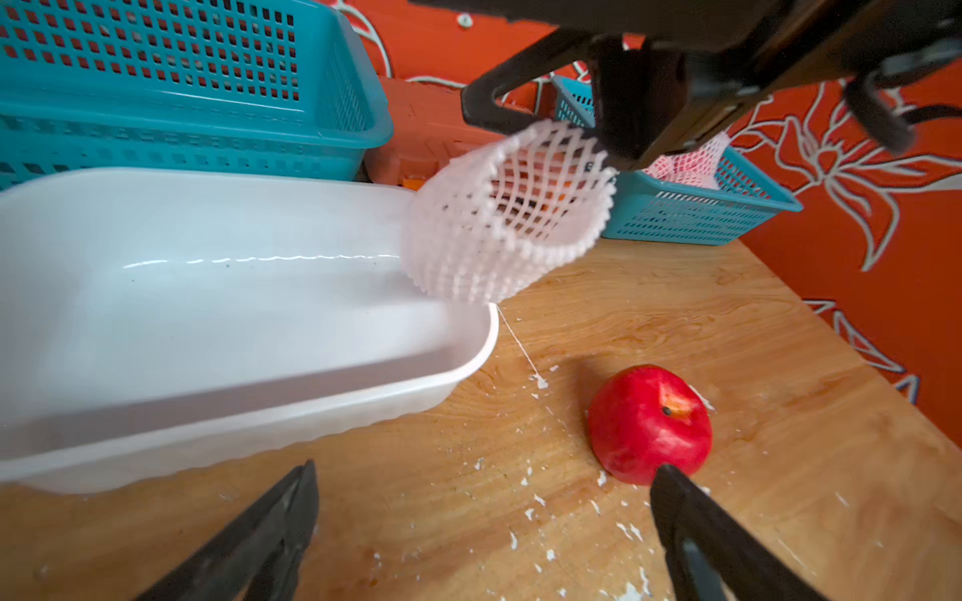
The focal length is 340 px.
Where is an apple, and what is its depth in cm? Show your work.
Position in the image: (651, 424)
Opposite edges: (588, 439), (707, 409)
Size in the image = √((707 - 588)² + (439 - 409)²) = 123 px
Actual size ≈ 8.1 cm
Depth = focal length × actual size / size in the image = 340 × 8.1 / 123 = 22.4 cm
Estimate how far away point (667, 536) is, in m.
0.09
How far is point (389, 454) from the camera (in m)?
0.21
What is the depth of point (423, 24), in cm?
41.3
